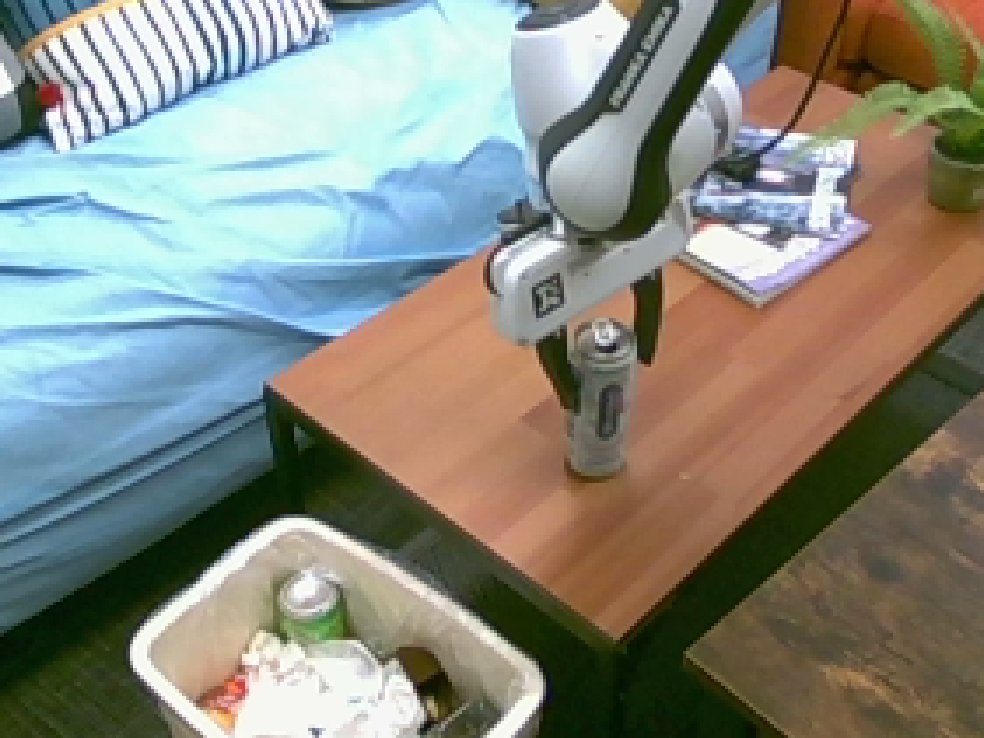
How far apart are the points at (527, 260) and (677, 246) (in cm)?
16.6
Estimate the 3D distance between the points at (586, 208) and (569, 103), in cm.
11.8
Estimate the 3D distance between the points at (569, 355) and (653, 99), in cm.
32.0
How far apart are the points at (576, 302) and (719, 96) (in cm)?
22.3
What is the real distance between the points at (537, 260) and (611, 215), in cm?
15.6
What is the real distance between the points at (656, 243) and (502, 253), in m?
0.154
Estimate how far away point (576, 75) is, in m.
1.029
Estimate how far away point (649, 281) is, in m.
1.193
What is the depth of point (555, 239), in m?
1.105
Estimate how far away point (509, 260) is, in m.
1.089
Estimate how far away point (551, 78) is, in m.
1.031
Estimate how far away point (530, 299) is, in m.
1.097
